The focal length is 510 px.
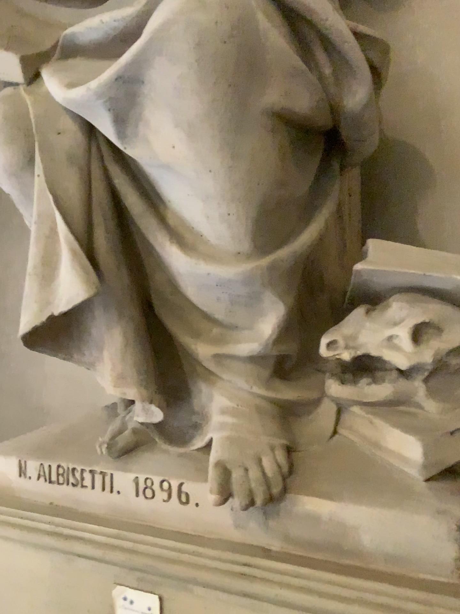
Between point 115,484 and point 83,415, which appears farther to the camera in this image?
point 83,415

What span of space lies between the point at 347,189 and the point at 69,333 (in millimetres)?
1001

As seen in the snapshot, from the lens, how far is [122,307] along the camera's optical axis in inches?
49.5

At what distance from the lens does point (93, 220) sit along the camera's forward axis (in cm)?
127

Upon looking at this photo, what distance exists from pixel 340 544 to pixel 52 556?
783 mm

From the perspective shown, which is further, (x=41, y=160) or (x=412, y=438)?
(x=41, y=160)

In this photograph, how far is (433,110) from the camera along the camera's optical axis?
6.27 feet

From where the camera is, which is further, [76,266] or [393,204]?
[393,204]

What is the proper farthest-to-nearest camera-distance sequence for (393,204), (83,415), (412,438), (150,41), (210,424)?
(393,204), (83,415), (210,424), (412,438), (150,41)

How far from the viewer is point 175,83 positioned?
1.02 m

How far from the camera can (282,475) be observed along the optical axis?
1.19m

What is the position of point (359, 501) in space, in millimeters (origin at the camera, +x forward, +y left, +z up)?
(1095, -276, -421)

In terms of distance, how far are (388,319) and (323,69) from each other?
62 cm

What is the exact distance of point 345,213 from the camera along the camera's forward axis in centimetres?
169

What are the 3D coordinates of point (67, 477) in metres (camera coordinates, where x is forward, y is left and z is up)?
(1.48, 0.48, -0.50)

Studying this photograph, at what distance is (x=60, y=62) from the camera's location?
1383 mm

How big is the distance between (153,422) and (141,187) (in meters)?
0.62

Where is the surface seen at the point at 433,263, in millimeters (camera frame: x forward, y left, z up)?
(1213, -482, 98)

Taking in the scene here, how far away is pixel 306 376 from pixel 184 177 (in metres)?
0.65

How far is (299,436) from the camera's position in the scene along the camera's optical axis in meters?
1.33

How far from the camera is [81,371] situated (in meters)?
2.54

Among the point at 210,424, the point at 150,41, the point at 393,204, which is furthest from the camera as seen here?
the point at 393,204

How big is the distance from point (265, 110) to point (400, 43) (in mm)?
1264
